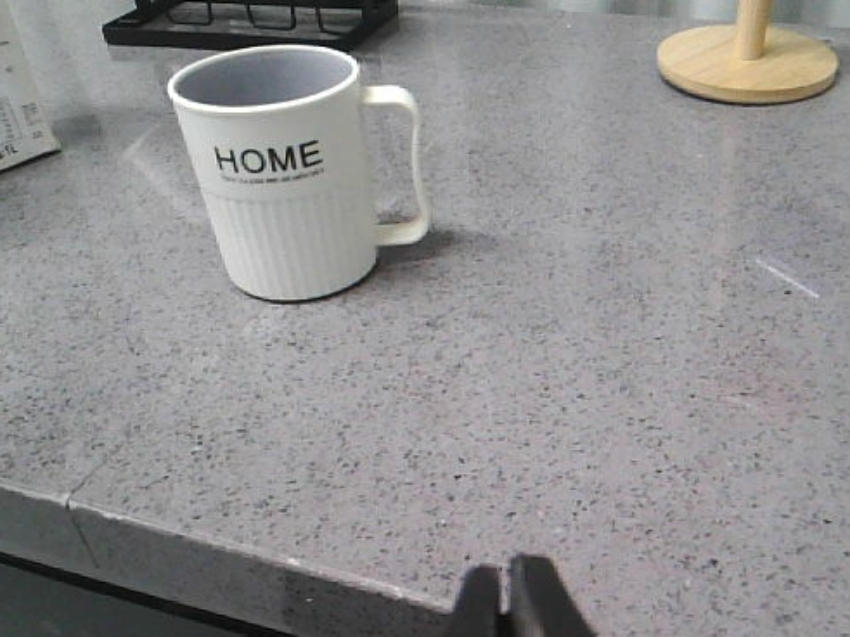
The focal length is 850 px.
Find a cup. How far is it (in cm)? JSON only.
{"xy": [267, 113], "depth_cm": 34.6}
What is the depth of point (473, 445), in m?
0.327
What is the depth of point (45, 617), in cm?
43.6
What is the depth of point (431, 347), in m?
0.377
